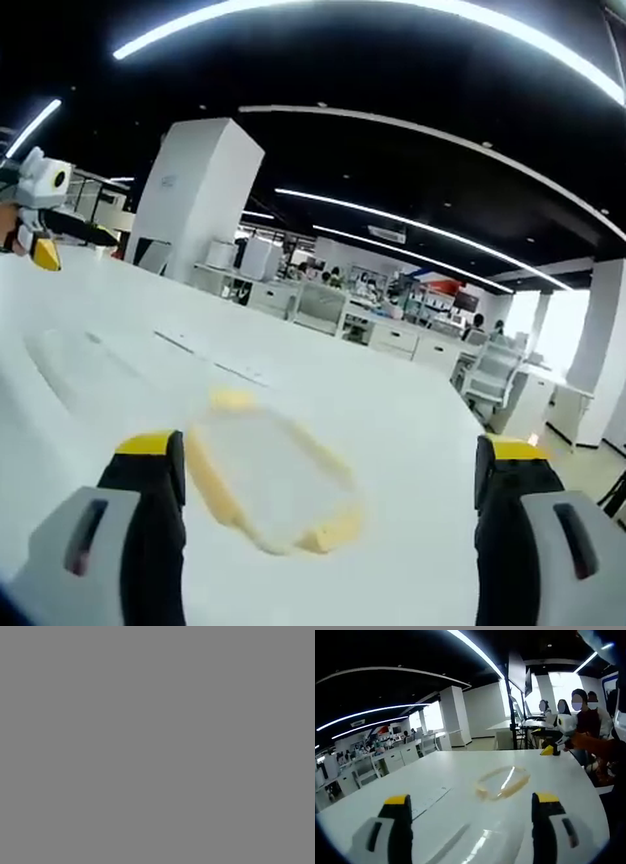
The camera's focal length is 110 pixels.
Query: What depth does the camera see the glossy white worktop at (x=458, y=771) at? Reply in plain English.
Result: I'd say 0.57 m.
Query: What depth does the camera see the point at (x=477, y=672) at? Reply in plain English.
Result: I'd say 3.49 m.
Query: What depth does the camera see the point at (x=454, y=721) at? Reply in plain English.
Result: I'd say 4.39 m.
Query: What depth does the camera see the point at (x=392, y=749) at? Reply in plain English.
Result: I'd say 2.25 m.
